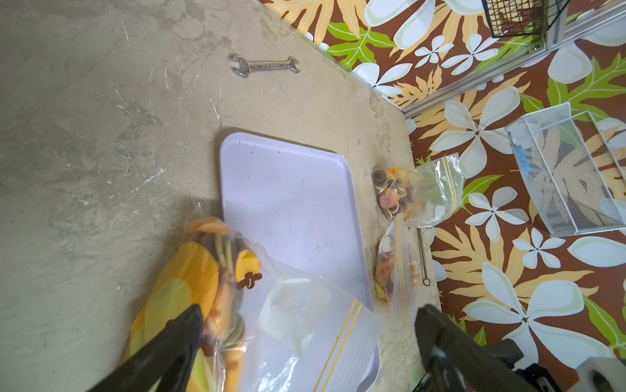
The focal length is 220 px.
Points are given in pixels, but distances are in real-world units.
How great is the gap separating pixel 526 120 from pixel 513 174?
6.73 inches

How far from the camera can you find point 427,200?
1.594 ft

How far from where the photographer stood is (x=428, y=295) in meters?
0.622

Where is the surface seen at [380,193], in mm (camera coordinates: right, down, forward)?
(166, 0, 526)

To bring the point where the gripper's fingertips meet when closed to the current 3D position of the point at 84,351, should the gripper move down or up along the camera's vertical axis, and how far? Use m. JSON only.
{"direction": "down", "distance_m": 0.063}

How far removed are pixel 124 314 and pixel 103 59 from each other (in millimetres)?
225

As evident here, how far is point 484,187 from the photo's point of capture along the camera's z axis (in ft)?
2.195

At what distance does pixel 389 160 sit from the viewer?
0.625m

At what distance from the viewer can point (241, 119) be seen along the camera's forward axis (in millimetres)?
310

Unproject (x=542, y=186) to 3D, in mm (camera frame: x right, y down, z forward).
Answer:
(552, -17, 524)

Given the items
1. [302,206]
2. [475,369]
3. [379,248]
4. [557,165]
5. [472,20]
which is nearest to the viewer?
[475,369]

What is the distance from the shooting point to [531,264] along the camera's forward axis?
58.2 centimetres

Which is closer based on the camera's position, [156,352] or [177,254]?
[156,352]

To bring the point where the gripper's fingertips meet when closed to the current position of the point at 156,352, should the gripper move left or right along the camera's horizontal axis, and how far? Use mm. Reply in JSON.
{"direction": "left", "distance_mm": 48}

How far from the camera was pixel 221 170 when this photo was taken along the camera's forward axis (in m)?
0.267

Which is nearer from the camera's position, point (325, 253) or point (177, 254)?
point (177, 254)

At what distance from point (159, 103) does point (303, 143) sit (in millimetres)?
212

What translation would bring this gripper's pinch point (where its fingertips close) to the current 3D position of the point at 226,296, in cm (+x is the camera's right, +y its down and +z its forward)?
(-7.1, 3.0, 8.8)

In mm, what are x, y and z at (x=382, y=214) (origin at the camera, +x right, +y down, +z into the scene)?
(174, 48, 534)

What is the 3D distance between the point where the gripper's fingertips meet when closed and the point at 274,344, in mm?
123

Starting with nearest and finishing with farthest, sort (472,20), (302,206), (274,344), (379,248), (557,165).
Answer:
(274,344)
(302,206)
(379,248)
(472,20)
(557,165)

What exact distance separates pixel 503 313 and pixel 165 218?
2.769ft

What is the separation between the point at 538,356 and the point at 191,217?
2.827 ft

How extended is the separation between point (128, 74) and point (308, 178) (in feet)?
0.829

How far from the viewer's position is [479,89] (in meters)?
0.698

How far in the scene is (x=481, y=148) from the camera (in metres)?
0.682

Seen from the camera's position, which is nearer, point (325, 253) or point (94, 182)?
point (94, 182)
